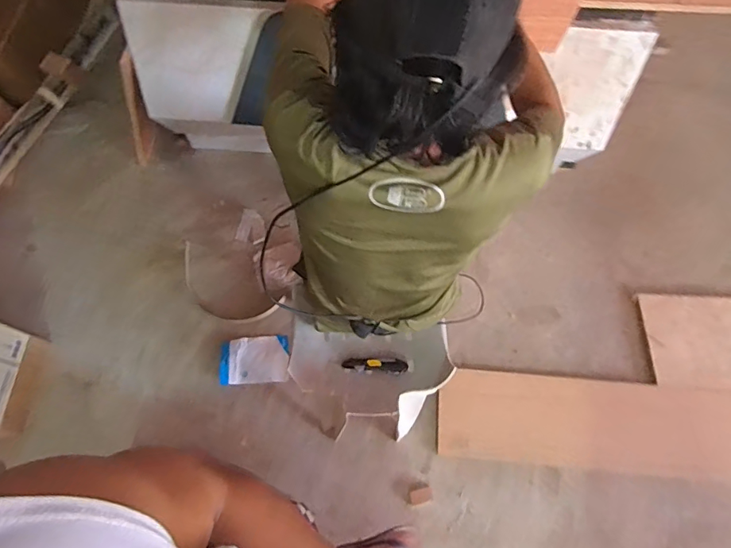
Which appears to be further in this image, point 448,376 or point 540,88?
point 448,376

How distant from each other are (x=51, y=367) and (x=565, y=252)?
5.877ft

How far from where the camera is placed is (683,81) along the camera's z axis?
6.110 feet

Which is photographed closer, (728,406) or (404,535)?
(404,535)

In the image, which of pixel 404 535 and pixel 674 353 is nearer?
pixel 404 535

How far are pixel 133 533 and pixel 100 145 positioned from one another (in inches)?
75.06

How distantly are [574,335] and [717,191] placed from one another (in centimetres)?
83.2

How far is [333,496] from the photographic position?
135.3cm

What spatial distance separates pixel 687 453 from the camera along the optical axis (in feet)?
4.754

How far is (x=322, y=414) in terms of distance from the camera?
137.4cm

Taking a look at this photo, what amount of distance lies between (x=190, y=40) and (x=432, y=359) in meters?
1.084

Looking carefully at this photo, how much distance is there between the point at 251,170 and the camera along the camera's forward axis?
5.778 feet

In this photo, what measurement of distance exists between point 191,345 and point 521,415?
1.091 meters

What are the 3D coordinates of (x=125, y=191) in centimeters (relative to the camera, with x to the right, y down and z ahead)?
(-90.5, -30.9, 171.7)

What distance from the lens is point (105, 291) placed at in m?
1.631

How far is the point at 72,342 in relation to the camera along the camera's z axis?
1.567m

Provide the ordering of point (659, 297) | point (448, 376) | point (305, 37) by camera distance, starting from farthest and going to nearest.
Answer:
point (659, 297), point (448, 376), point (305, 37)

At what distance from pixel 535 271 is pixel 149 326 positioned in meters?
1.341

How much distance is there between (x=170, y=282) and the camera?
162.0 cm

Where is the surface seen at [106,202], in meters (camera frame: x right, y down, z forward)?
(-0.974, -0.270, 1.713)

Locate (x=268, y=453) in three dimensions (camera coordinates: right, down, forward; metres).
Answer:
(-0.302, 0.561, 1.445)

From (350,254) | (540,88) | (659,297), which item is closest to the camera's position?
(350,254)

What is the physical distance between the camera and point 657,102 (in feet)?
6.267
